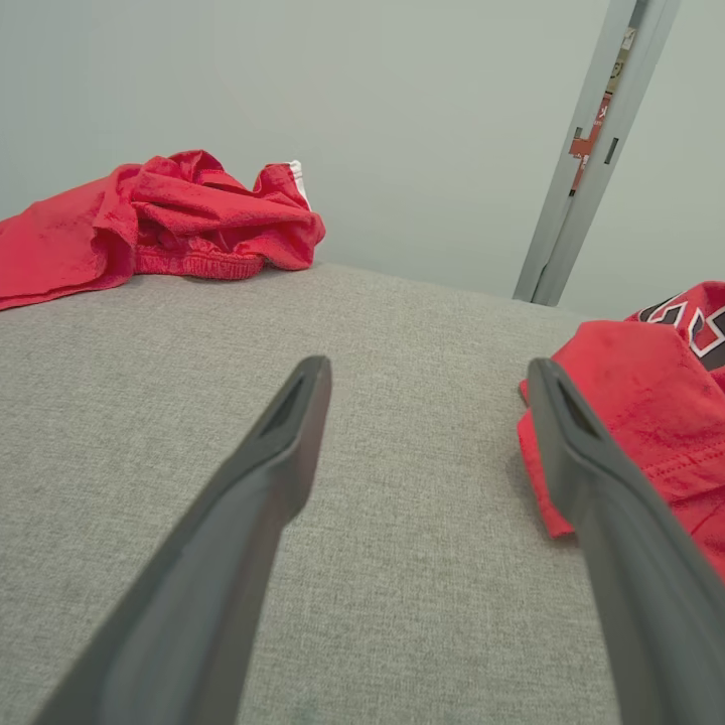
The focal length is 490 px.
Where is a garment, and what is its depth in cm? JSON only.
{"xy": [165, 218], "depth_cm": 35.3}
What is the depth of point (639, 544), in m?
0.066
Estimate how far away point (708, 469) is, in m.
0.214
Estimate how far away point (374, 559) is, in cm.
20.6
